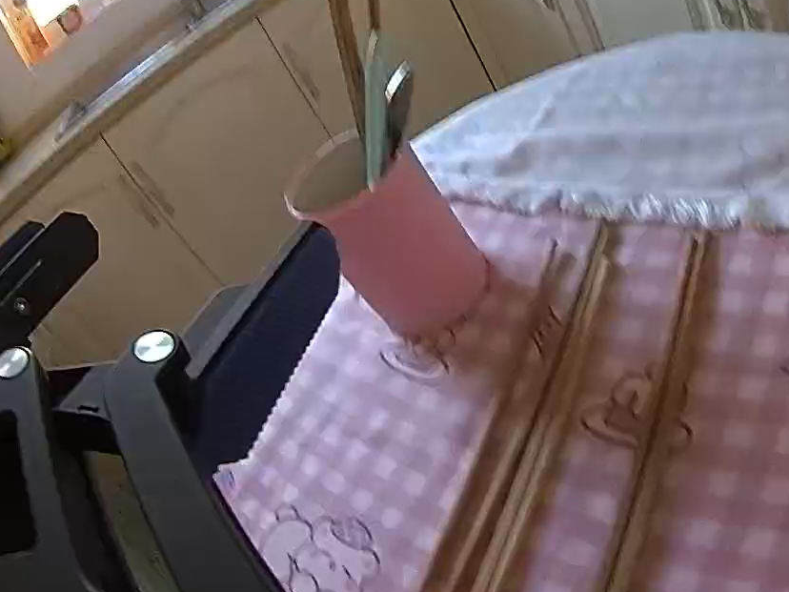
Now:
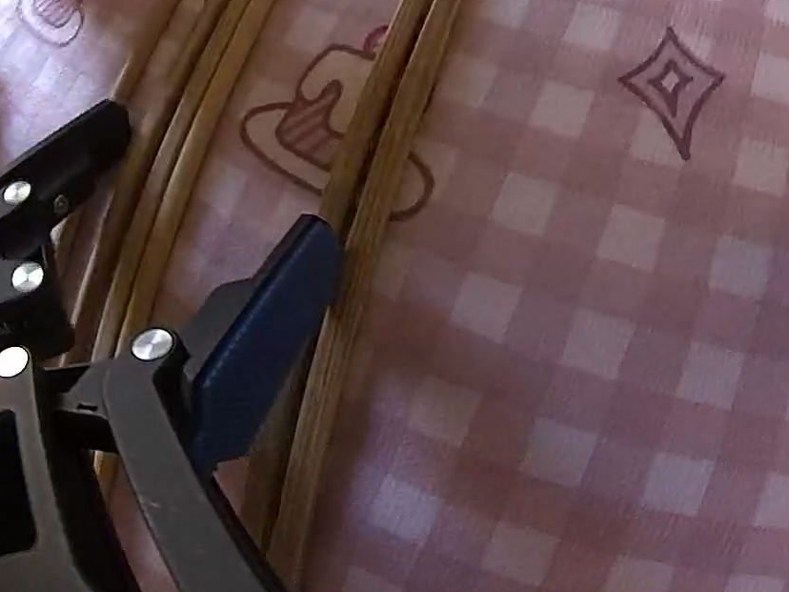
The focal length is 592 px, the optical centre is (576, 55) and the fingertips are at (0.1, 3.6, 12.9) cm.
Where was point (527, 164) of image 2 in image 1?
[737, 415]
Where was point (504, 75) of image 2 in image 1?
[721, 376]
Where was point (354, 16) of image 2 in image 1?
[635, 358]
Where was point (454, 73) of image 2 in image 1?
[695, 380]
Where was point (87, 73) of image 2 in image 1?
[460, 399]
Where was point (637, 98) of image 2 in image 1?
out of view
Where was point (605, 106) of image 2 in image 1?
[774, 382]
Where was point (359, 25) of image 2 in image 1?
[640, 362]
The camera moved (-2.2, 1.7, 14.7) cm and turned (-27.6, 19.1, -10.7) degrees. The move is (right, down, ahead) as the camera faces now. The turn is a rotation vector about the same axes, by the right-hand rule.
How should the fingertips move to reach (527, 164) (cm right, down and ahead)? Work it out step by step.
Same point in image 1: (737, 415)
Lens distortion: too large to triangulate
Depth ≈ 13.0 cm
Right of the camera = (x - centre x) * depth / focal length = (527 - 576) * 13.0 / 592 = -1.1 cm
Down from the camera = (y - centre y) * depth / focal length = (164 - 55) * 13.0 / 592 = 2.4 cm
Offset = (right, down, depth) - fingertips = (-1.1, 2.4, 13.0) - (0.1, 3.6, 12.9) = (-1.2, -1.2, 0.1) cm
Between the fingers? maybe
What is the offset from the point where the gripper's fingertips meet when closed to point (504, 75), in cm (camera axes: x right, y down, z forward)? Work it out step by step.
Same point in image 1: (721, 376)
Lens distortion: too large to triangulate
Depth ≈ 14.2 cm
Right of the camera = (x - centre x) * depth / focal length = (504 - 576) * 14.2 / 592 = -1.7 cm
Down from the camera = (y - centre y) * depth / focal length = (75 - 55) * 14.2 / 592 = 0.5 cm
Offset = (right, down, depth) - fingertips = (-1.7, 0.5, 14.2) - (0.1, 3.6, 12.9) = (-1.8, -3.1, 1.3) cm
Between the fingers? no
